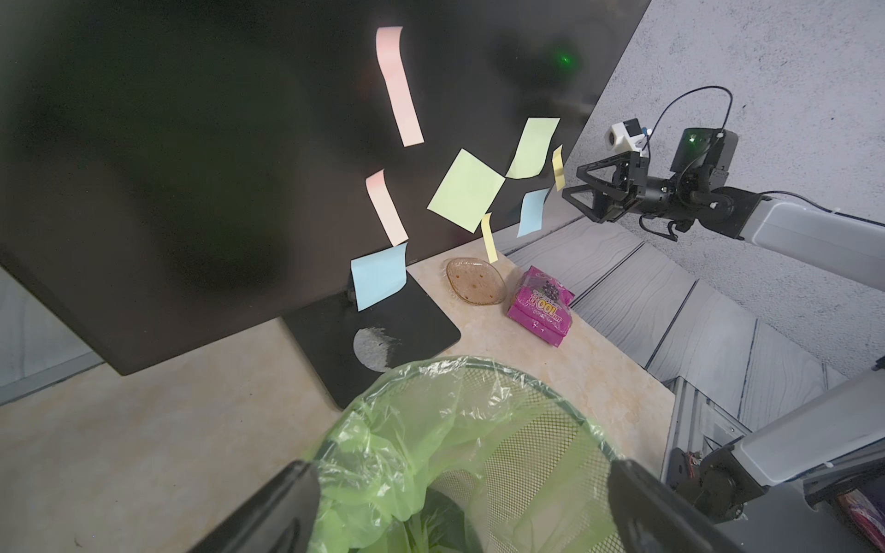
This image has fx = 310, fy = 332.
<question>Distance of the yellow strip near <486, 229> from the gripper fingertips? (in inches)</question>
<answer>about 15.7 in</answer>
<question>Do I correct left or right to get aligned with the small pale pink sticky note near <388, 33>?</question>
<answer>left</answer>
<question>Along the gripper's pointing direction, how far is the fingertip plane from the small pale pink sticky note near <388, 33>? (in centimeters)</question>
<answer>about 18.8 cm</answer>
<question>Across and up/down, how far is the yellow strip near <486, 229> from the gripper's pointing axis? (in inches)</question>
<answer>2.4 in right, then 2.2 in down</answer>
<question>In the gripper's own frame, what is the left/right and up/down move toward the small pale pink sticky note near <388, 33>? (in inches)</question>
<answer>1.5 in left, then 5.3 in up</answer>
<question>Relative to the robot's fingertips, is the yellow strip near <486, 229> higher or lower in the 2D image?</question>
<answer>higher</answer>
